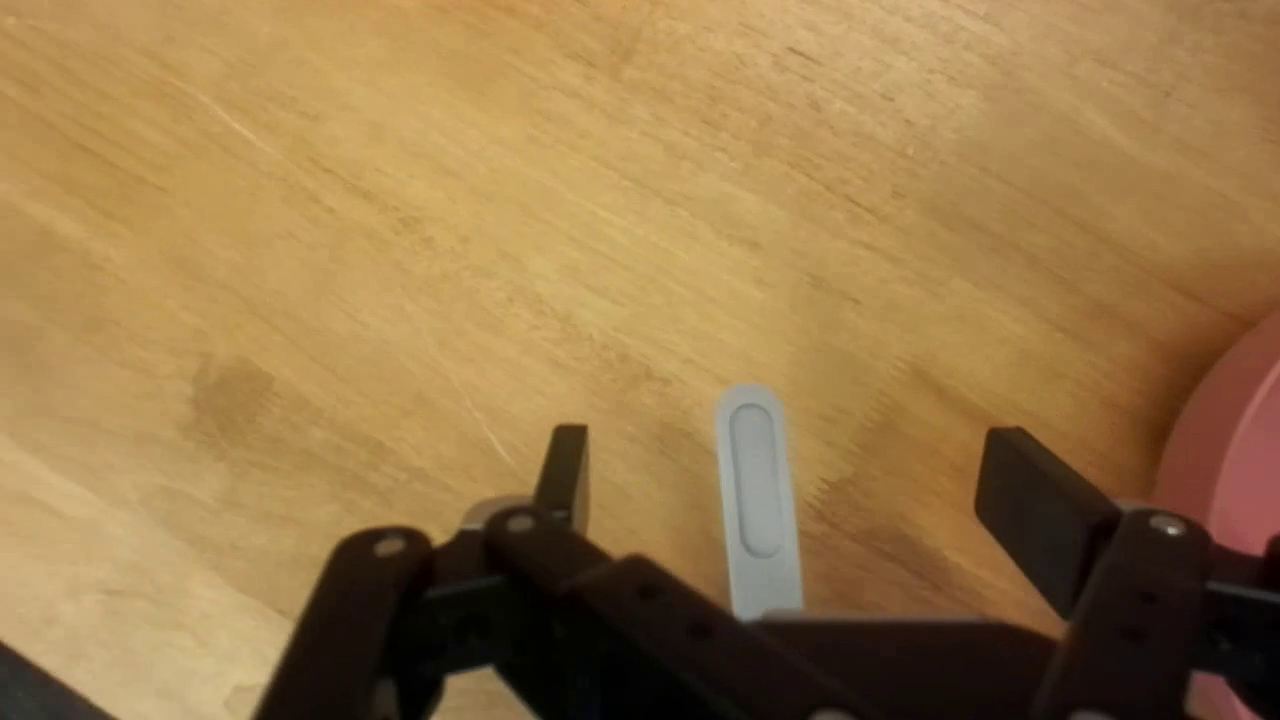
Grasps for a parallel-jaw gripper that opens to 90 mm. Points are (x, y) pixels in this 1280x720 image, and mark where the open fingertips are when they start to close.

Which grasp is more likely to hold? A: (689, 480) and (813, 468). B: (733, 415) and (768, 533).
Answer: A

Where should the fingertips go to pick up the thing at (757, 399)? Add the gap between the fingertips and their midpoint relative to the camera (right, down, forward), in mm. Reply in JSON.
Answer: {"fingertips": [[683, 480], [820, 468]], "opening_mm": 41, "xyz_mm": [32, 33, 221]}

